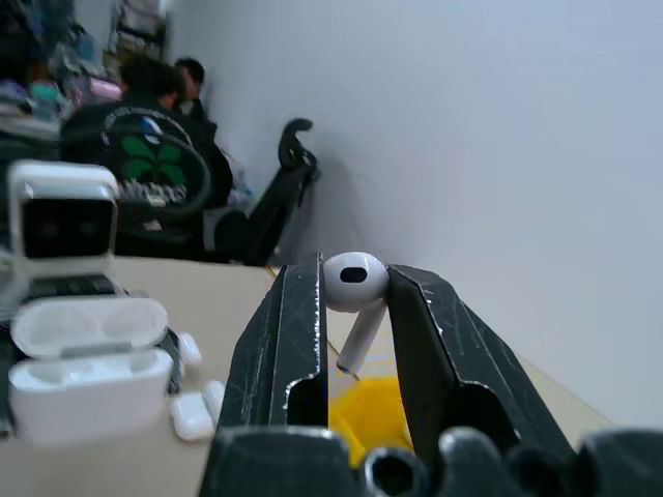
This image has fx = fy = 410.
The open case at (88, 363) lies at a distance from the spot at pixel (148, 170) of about 1060 millimeters.
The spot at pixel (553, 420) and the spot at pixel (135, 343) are 135 millimeters apart.
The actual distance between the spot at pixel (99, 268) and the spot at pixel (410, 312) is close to 189 millimeters.
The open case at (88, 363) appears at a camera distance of 133 millimeters.
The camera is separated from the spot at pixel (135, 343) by 146 millimeters.
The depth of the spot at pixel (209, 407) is 383 millimeters.
